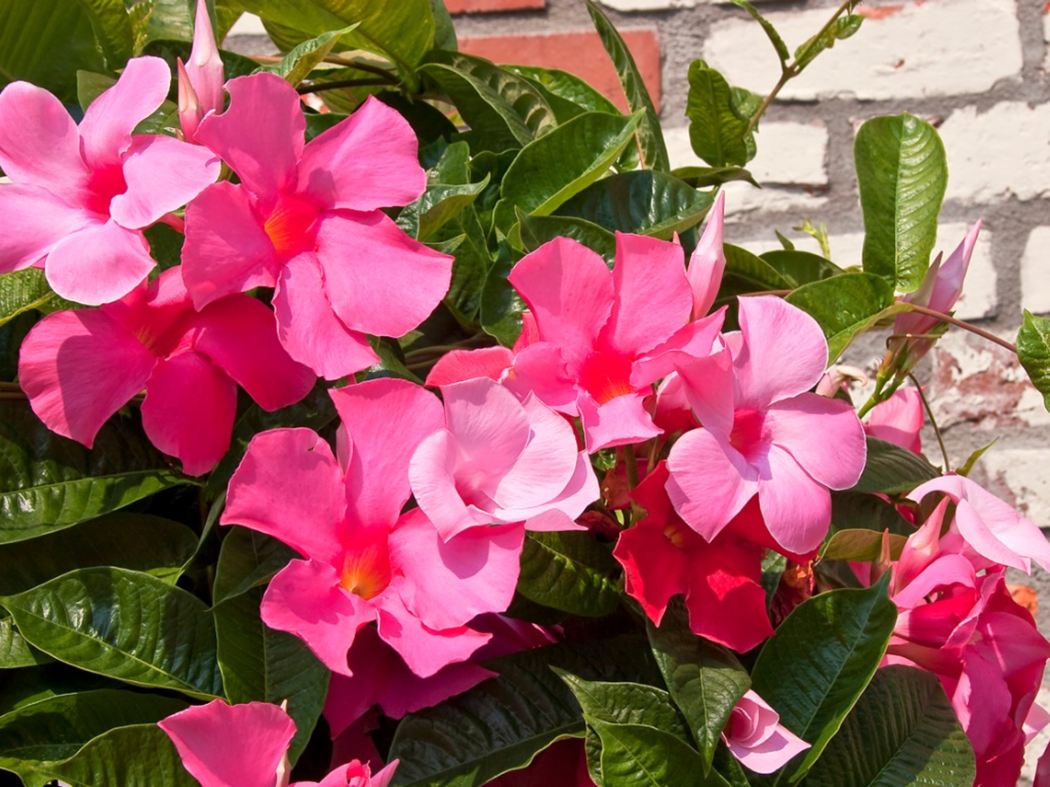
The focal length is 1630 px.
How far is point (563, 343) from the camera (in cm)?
50.1
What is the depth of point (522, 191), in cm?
59.0
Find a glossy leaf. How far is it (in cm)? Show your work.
Location: (900, 197)
Edge pixels: (900, 115), (902, 291)
Size in pixels = √((902 − 900)² + (291 − 115)²) = 176 px
Physical size ≈ 6.8 cm
Distance = focal length × physical size / size in pixels = 1630 × 6.8 / 176 = 63.0 cm
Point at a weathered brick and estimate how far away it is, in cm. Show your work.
Location: (577, 57)
Edge pixels: (459, 42), (659, 67)
Size in pixels = √((659 − 459)² + (67 − 42)²) = 202 px
Physical size ≈ 13.0 cm
Distance = focal length × physical size / size in pixels = 1630 × 13.0 / 202 = 104.9 cm
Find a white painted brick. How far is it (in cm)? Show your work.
Location: (945, 241)
Edge pixels: (727, 208), (995, 279)
Size in pixels = √((995 − 727)² + (279 − 208)²) = 277 px
Physical size ≈ 18.0 cm
Distance = focal length × physical size / size in pixels = 1630 × 18.0 / 277 = 105.9 cm
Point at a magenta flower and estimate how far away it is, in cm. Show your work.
Location: (313, 225)
Edge pixels: (229, 82), (376, 359)
Size in pixels = √((376 − 229)² + (359 − 82)²) = 314 px
Physical size ≈ 9.7 cm
Distance = focal length × physical size / size in pixels = 1630 × 9.7 / 314 = 50.4 cm
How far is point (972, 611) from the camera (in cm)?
53.8
